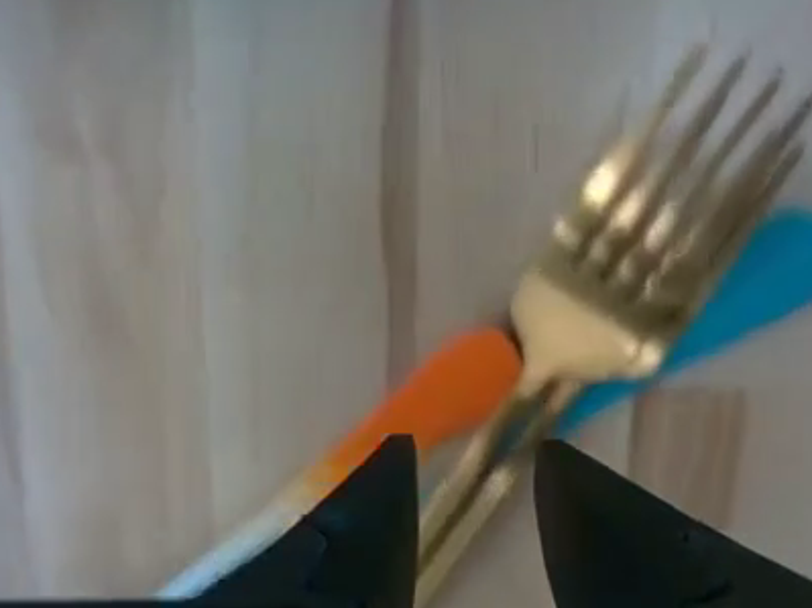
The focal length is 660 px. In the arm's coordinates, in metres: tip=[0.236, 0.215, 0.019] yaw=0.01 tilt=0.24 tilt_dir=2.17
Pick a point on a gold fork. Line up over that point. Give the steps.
Gold fork: pixel (638, 283)
Where the gripper would land: (485, 429)
Gap right in the image ≈ 0.027 m
Gap up in the image ≈ 0.029 m
Image right, in the arm's axes = (cos(yaw), sin(yaw)) = (cos(0.01), sin(0.01)) = (1.000, 0.010)
Image up, in the arm's axes = (-sin(yaw), cos(yaw)) = (-0.010, 1.000)
Move = gap right × image right + gap up × image up = 0.027 × (1.000, 0.010) + 0.029 × (-0.010, 1.000) = (0.027, 0.029) m
Goal = tip + move = (0.236, 0.215) + (0.027, 0.029) = (0.263, 0.244) m
Length of the move = √(0.027² + 0.029²) = 0.040 m
Lined up before the move (within 0.02 m)? 0.040 ≥ 0.02, so no
